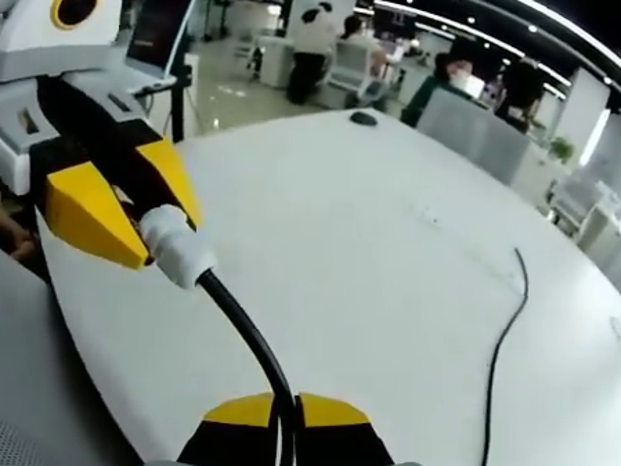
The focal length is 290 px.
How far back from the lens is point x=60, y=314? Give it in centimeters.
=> approx. 24.8 centimeters
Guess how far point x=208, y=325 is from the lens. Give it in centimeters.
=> approx. 28.8 centimeters
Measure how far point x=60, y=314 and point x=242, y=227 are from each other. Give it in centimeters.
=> approx. 28.4 centimeters
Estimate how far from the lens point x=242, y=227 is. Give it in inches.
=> approx. 16.4 inches
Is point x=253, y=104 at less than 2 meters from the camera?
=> no
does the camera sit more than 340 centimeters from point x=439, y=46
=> yes
